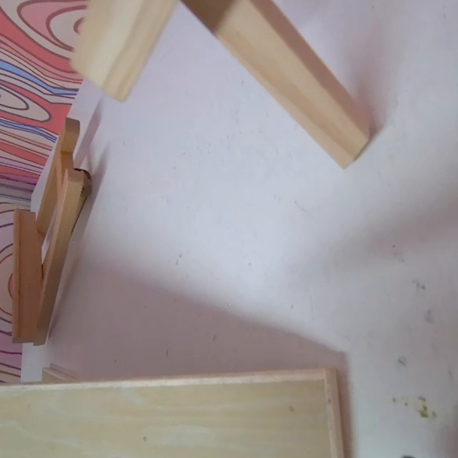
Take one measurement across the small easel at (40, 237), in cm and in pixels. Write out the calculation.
Real span: about 27.3 cm
Edges: (12, 336), (75, 120)
Span in the image = sqrt((75 - 12)^2 + (336 - 120)^2) = 225 px
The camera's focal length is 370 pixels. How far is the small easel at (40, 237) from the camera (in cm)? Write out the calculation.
Distance from the camera = focal length * real span / span in the image = 370 * 27.3 / 225 = 44.9 cm
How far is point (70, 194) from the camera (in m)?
0.366
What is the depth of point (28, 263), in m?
0.516
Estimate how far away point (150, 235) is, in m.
0.281
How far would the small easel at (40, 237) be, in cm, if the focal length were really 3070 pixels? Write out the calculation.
Distance from the camera = focal length * real span / span in the image = 3070 * 27.3 / 225 = 372.5 cm
